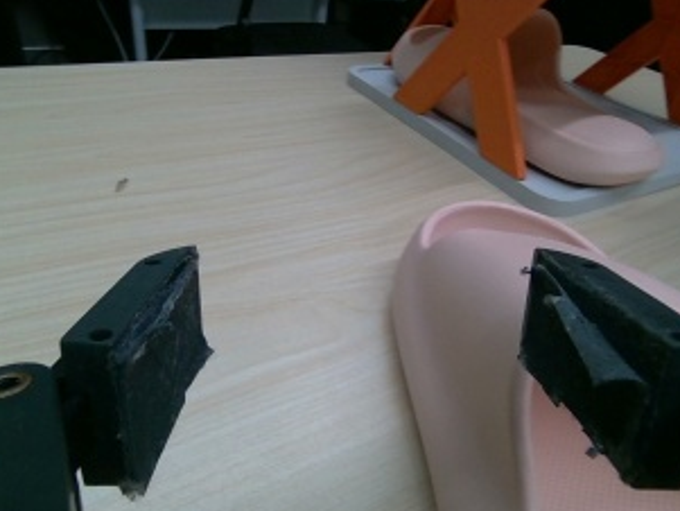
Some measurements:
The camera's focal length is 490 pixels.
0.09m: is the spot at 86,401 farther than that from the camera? No.
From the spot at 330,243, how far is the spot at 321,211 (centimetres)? 3.0cm
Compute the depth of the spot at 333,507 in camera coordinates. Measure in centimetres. Roughly 15.6cm from the viewpoint.
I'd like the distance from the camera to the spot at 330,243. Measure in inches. 10.5in from the camera.
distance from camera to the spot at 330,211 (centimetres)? Roughly 29.0cm.
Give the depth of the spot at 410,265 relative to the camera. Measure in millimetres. It's 214mm away.
